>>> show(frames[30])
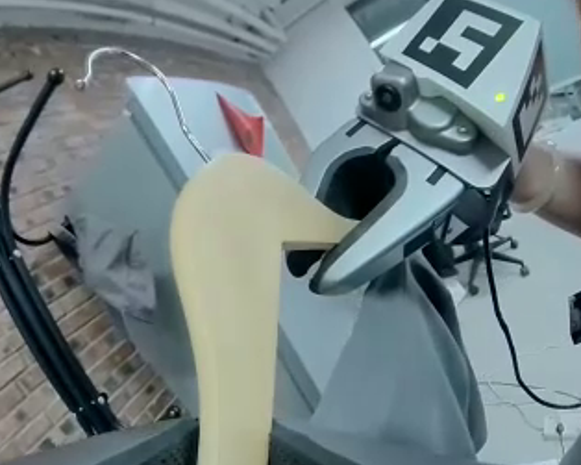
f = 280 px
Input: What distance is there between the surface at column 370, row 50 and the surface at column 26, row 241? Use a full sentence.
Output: The distance separating the surface at column 370, row 50 and the surface at column 26, row 241 is roughly 140.1 in.
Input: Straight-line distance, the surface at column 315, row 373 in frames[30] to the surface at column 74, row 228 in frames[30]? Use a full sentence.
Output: The Euclidean distance from the surface at column 315, row 373 in frames[30] to the surface at column 74, row 228 in frames[30] measures 21.3 in.
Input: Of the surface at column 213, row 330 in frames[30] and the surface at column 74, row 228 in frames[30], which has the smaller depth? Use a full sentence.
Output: For the surface at column 213, row 330 in frames[30] versus the surface at column 74, row 228 in frames[30], closer to the camera is the surface at column 213, row 330 in frames[30].
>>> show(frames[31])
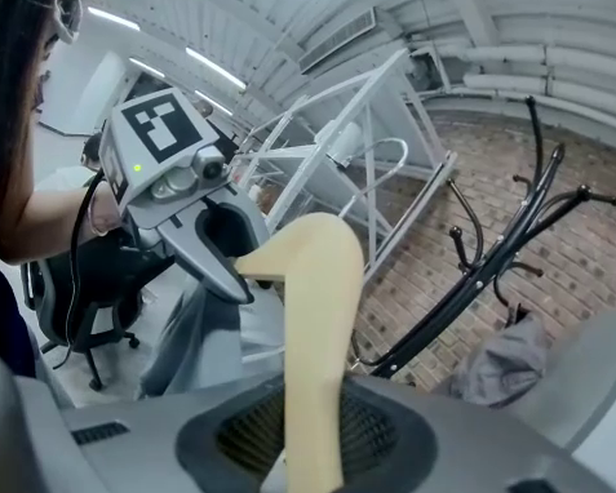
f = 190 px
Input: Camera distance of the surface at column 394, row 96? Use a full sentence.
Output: The surface at column 394, row 96 sits 26.2 in from the camera.
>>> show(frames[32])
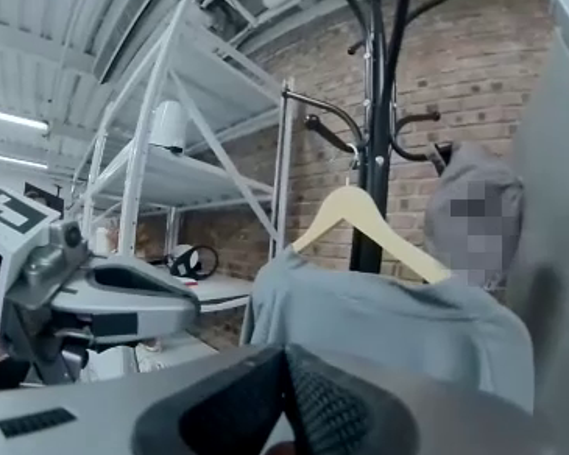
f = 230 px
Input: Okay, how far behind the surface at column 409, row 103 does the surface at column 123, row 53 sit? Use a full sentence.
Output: Compared with the surface at column 409, row 103, the surface at column 123, row 53 is farther from the lens by 24.1 in.
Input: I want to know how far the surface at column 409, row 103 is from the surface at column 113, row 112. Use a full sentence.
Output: The straight-line distance between the surface at column 409, row 103 and the surface at column 113, row 112 is 54.9 in.
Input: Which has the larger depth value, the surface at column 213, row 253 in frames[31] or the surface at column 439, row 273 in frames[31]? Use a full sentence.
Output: Of the surface at column 213, row 253 in frames[31] and the surface at column 439, row 273 in frames[31], the one farther from the camera is the surface at column 439, row 273 in frames[31].
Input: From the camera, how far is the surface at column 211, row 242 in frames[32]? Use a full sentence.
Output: The estimated depth of the surface at column 211, row 242 in frames[32] from the camera is 55.7 in.
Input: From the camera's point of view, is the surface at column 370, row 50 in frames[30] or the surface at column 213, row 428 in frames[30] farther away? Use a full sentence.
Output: Between the surface at column 213, row 428 in frames[30] and the surface at column 370, row 50 in frames[30], the more distant from the lens is the surface at column 370, row 50 in frames[30].
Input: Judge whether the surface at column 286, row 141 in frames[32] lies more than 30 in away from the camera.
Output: Yes.
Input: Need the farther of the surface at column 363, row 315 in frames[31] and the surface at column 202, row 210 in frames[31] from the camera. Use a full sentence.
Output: Comparing the surface at column 363, row 315 in frames[31] with the surface at column 202, row 210 in frames[31], the object at greater depth is the surface at column 363, row 315 in frames[31].
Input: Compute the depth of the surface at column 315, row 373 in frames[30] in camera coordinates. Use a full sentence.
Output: The surface at column 315, row 373 in frames[30] lies at roughly 21.9 in from the camera.
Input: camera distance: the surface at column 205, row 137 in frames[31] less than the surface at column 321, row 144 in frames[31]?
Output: Yes.
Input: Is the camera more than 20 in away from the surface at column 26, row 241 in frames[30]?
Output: No.
